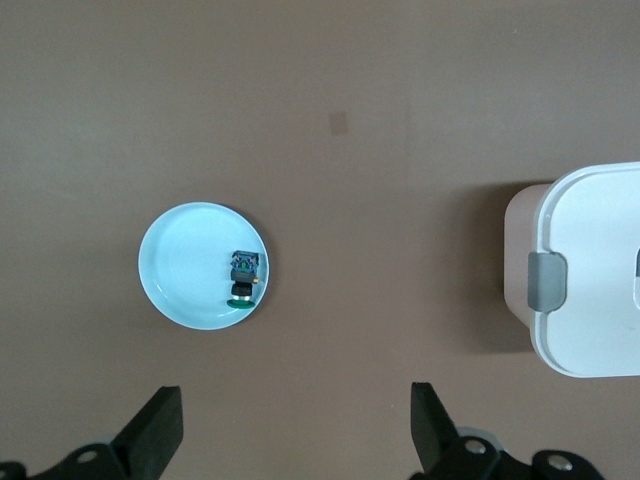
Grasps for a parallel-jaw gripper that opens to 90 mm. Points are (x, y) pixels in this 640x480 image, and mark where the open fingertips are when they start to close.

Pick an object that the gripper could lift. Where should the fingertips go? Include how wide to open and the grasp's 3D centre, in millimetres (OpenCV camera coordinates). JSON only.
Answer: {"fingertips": [[225, 290], [259, 312]], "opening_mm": 59, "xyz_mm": [-118, 83, 564]}

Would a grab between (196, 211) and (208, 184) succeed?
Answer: No

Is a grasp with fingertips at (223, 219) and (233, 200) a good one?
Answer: Yes

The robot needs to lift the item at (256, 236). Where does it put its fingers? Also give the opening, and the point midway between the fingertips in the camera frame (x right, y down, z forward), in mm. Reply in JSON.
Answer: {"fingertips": [[231, 224], [244, 206]], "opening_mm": 32, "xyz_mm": [-120, -41, 543]}

